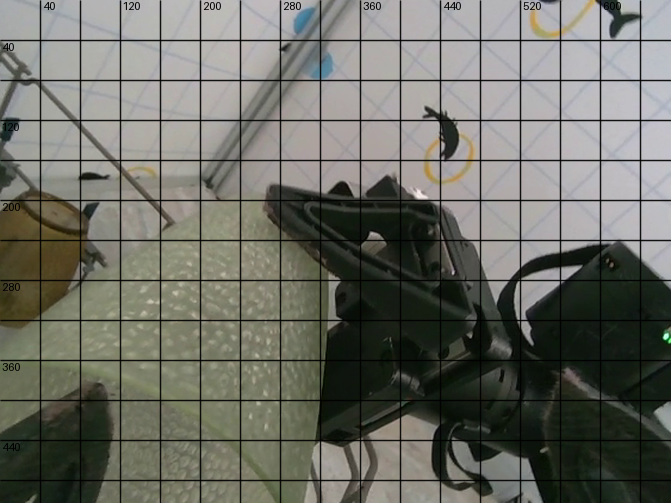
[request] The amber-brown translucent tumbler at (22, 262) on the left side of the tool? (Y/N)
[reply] Y
